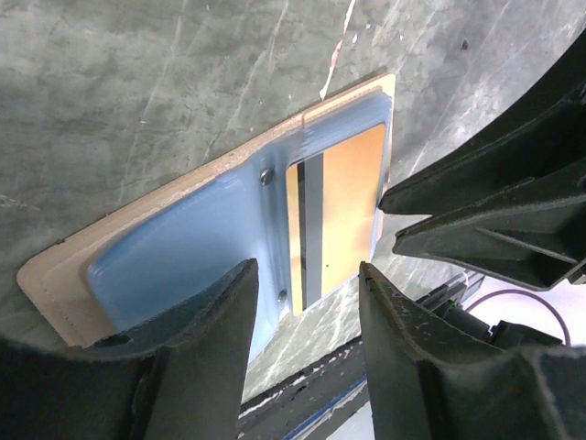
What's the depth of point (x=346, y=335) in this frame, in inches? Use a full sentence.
The depth of point (x=346, y=335) is 11.8 inches.
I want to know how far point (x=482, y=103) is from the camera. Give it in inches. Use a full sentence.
Relative to the camera, point (x=482, y=103) sits at a depth of 11.8 inches.
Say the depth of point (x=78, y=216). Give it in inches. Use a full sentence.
Looking through the camera, point (x=78, y=216) is about 4.2 inches away.
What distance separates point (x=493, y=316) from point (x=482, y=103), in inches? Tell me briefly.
Straight-line distance, point (x=493, y=316) to point (x=482, y=103): 21.3 inches.
